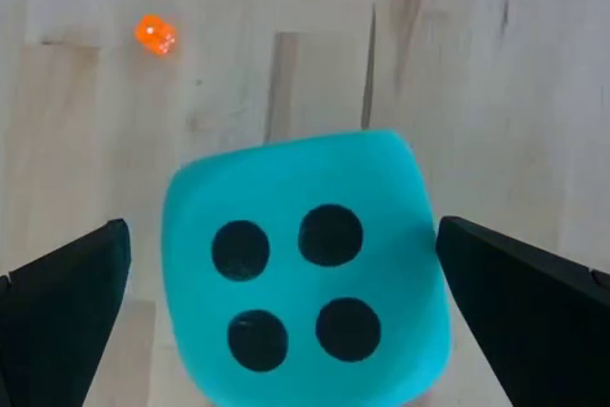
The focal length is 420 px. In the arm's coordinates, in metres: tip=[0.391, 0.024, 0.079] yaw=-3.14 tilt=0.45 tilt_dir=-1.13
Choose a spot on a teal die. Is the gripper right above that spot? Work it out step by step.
Teal die: at (302, 271)
Going straight down, the gripper lands at: (299, 241)
Offset right in the picture ~ 0.000 m
Offset up in the picture ~ -0.008 m
Picture right, in the arm's axes = (cos(yaw), sin(yaw)) = (cos(-3.14), sin(-3.14)) = (-1.000, -0.002)
Picture up, in the arm's axes = (-sin(yaw), cos(yaw)) = (0.002, -1.000)
Move = offset right * picture right + offset up * picture up = 0.000 * (-1.000, -0.002) + (-0.008) * (0.002, -1.000) = (0.000, 0.008) m
Target = tip + move = (0.391, 0.024) + (0.000, 0.008) = (0.391, 0.032) m
Length of the move = sqrt(0.000**2 + 0.008**2) = 0.008 m
Lined up (within 0.02 m)? 0.008 < 0.02, so yes
